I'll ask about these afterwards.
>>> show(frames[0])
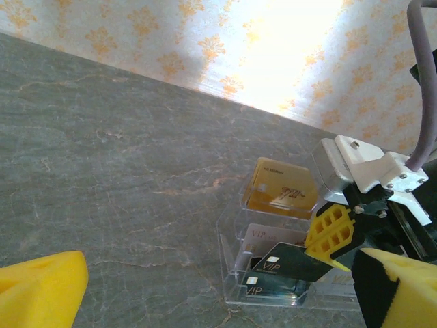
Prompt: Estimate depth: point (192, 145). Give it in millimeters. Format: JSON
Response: {"answer_mm": 455}

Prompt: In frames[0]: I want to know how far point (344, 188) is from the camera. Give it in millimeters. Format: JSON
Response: {"answer_mm": 173}

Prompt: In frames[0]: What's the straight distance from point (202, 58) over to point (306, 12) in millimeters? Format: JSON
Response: {"answer_mm": 225}

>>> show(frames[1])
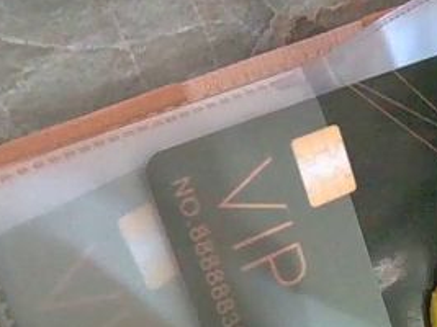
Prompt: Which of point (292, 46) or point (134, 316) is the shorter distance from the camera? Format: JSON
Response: {"answer": "point (134, 316)"}

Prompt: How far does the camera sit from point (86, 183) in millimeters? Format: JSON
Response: {"answer_mm": 86}

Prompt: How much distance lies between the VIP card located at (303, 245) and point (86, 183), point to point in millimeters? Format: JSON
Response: {"answer_mm": 32}

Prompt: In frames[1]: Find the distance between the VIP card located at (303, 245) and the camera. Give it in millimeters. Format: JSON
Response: {"answer_mm": 95}

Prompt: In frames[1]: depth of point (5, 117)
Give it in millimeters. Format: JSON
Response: {"answer_mm": 94}

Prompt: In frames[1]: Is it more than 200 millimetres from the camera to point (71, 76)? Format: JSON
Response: {"answer": false}

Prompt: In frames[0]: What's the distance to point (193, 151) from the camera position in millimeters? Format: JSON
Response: {"answer_mm": 444}

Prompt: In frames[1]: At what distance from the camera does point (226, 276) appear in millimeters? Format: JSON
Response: {"answer_mm": 91}

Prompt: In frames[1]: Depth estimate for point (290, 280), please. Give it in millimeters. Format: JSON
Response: {"answer_mm": 94}

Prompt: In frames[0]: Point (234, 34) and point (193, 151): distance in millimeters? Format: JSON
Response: {"answer_mm": 275}

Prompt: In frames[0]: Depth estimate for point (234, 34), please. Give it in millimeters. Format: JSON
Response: {"answer_mm": 545}

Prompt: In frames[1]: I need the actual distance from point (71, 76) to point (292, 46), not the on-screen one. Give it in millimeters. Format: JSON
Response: {"answer_mm": 41}

